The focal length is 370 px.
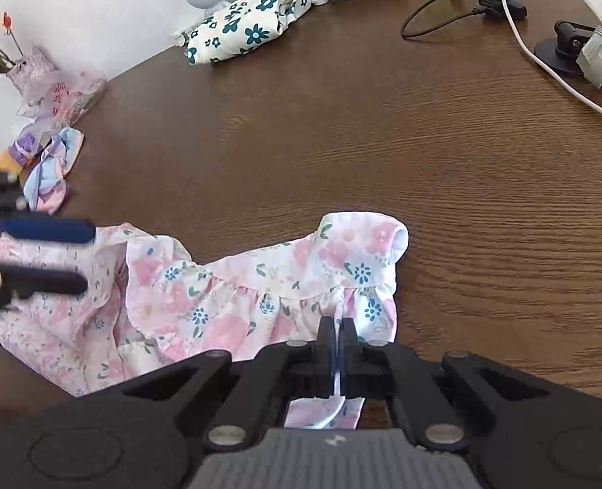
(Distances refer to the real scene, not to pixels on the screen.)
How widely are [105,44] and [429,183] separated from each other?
894mm

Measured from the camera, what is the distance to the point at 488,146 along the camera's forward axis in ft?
0.64

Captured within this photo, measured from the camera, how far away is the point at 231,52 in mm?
430

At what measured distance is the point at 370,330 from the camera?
0.464 ft

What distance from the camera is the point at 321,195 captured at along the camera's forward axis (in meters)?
0.23

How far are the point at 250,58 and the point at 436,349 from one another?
0.41 m

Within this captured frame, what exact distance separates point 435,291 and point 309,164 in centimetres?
13.0

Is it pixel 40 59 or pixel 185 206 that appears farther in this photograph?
pixel 40 59

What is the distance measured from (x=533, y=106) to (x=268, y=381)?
230mm

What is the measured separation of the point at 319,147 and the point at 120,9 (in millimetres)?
720

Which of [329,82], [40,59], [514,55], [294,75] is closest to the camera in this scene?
[514,55]

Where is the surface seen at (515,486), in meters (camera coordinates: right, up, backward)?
(0.030, -0.036, -0.039)

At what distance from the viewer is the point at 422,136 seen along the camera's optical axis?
8.74 inches

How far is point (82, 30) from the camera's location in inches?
27.32

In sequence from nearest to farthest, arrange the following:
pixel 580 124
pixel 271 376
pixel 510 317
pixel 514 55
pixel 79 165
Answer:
pixel 271 376 → pixel 510 317 → pixel 580 124 → pixel 514 55 → pixel 79 165

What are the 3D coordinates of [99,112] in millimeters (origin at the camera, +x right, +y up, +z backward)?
(-414, 261, -639)

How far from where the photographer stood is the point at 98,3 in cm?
62.4

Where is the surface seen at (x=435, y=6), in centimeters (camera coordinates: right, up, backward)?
(14.0, 26.1, -32.6)

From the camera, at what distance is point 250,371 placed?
0.280ft

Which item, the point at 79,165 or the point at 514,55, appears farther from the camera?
the point at 79,165

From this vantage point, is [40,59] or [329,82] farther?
[40,59]

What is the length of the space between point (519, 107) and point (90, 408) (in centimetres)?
26.1

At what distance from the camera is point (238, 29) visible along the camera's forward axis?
1.313 ft
